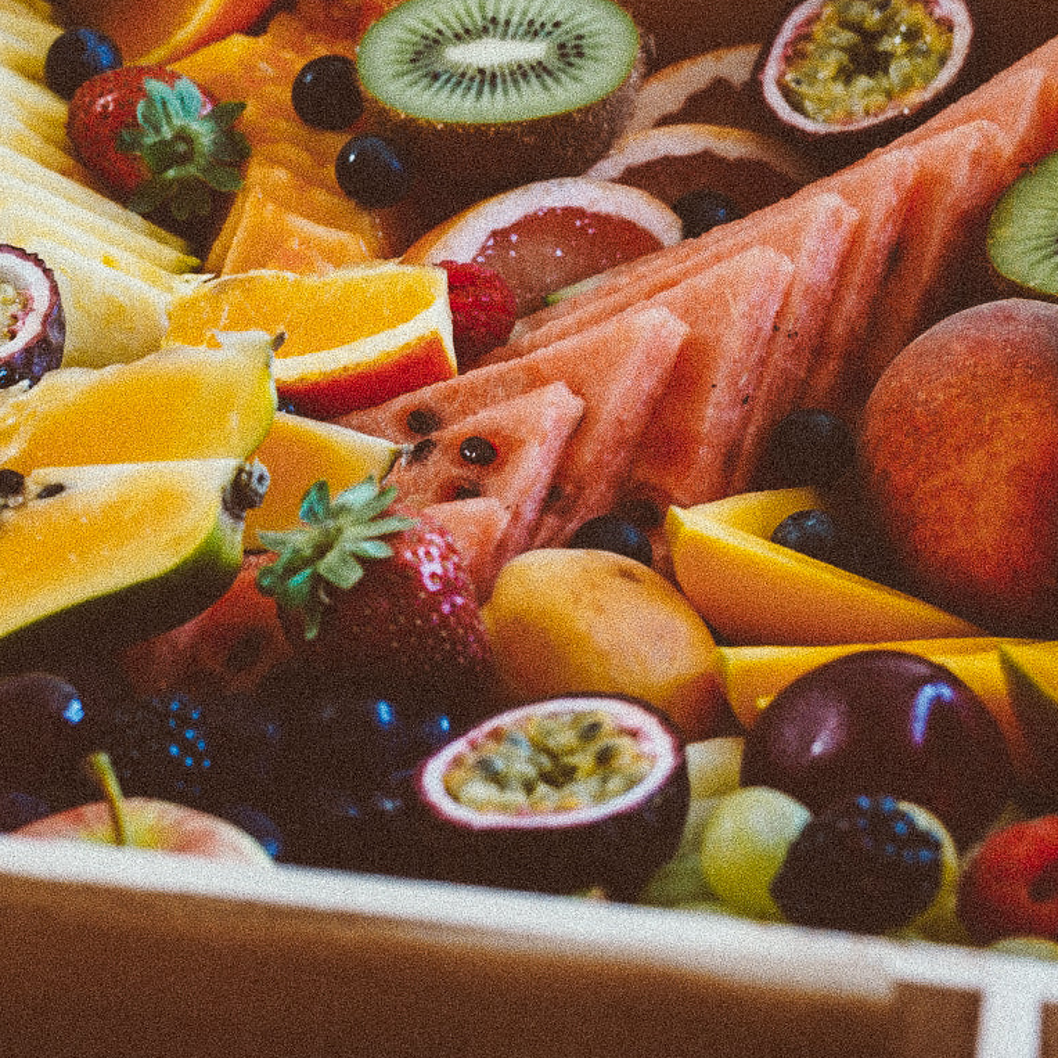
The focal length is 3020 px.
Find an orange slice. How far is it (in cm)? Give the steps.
Position in the image: (333, 330)
Edges: (173, 313), (450, 342)
Apparent size = √((450 - 173)² + (342 - 313)²) = 279 px
Physical size ≈ 5.8 cm
Distance from the camera = focal length × physical size / apparent size = 3020 × 5.8 / 279 = 62.8 cm
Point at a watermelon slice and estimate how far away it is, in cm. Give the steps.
Position in the image: (580, 366)
Edges: (356, 428), (666, 384)
Apparent size = √((666 - 356)² + (428 - 384)²) = 313 px
Physical size ≈ 6.3 cm
Distance from the camera = focal length × physical size / apparent size = 3020 × 6.3 / 313 = 60.8 cm
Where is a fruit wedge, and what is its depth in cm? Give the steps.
Position in the image: (787, 580)
Edges: (666, 533), (970, 636)
Apparent size = √((970 - 666)² + (636 - 533)²) = 321 px
Physical size ≈ 6.2 cm
Distance from the camera = focal length × physical size / apparent size = 3020 × 6.2 / 321 = 58.3 cm
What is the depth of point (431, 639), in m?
0.553
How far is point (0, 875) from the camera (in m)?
0.457
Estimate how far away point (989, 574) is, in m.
0.579
